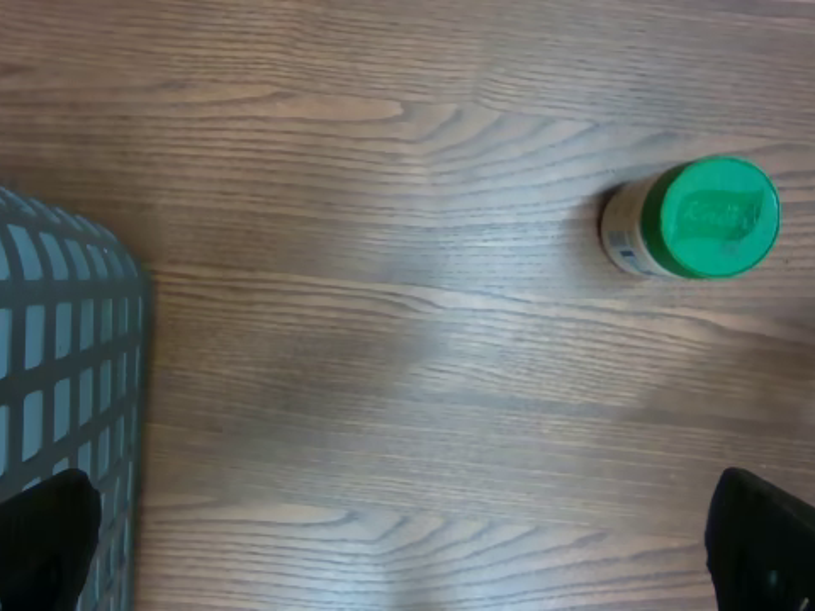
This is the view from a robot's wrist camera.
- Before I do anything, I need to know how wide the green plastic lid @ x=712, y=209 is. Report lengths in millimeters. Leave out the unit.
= 70
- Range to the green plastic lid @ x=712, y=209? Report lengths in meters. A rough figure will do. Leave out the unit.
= 0.29
